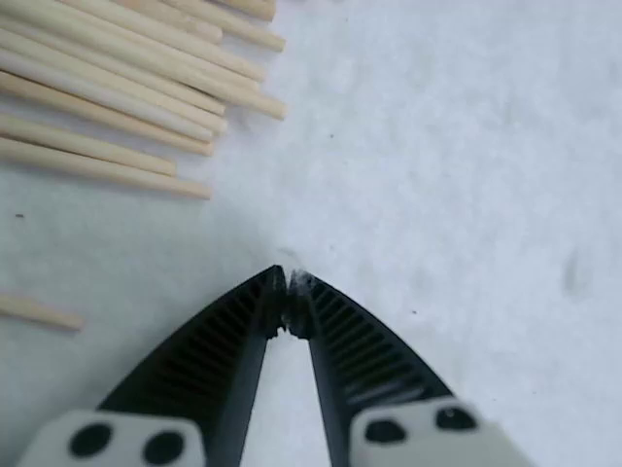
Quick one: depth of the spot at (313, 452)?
14.2cm
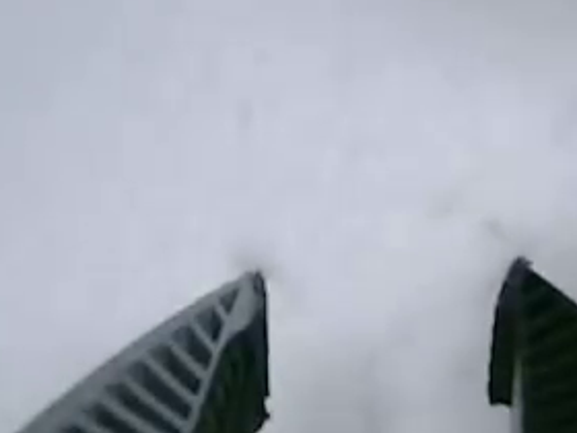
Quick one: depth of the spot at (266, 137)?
25.9cm
